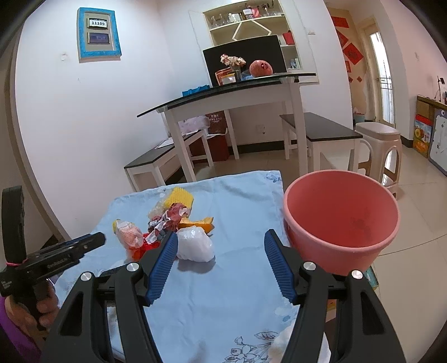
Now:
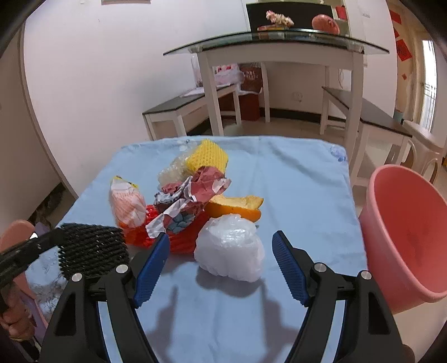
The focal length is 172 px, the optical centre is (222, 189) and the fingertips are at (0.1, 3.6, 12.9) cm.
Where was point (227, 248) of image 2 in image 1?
[188, 240]
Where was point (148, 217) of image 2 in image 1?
[145, 240]
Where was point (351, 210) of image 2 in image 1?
[275, 213]
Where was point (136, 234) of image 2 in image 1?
[139, 252]
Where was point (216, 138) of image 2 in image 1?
[184, 184]
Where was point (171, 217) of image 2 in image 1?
[158, 231]
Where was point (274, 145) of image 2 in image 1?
[224, 182]
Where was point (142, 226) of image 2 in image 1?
[142, 246]
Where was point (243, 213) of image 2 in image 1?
[199, 225]
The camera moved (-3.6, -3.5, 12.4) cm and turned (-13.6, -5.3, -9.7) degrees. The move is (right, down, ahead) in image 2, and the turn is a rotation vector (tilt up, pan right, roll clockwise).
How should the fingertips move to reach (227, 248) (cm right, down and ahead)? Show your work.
In image 1: (188, 240)
Lens distortion: small
Without the rotation = (188, 240) rotated by (13.6, 5.3, 9.7) degrees = (201, 193)
Shift in y = 193 - 248 = -55 px
Pixels from centre = 193 - 189 = 4 px
Depth = (focal length × move down - pixels from centre × move ahead) / shift = (172 × (-3.5) - 4 × 12.4) / (-55) = (-602 - 49.6) / (-55) = -651.6 / (-55) = 11.8 cm
Right of the camera ≈ 0.4 cm
Down from the camera ≈ 4.3 cm
Offset = (right, down, depth) - fingertips = (0.4, 4.3, 11.8) - (0.1, 3.6, 12.9) = (0.3, 0.7, -1.1) cm
Between the fingers? yes
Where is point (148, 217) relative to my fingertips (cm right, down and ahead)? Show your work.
In image 1: (145, 240)
Lens distortion: too large to triangulate
Depth by eye ≈ 17.9 cm
Right of the camera ≈ -8.3 cm
Down from the camera ≈ 3.2 cm
Offset = (right, down, depth) - fingertips = (-8.3, 3.2, 17.9) - (0.1, 3.6, 12.9) = (-8.4, -0.4, 5.0) cm
Between the fingers? no
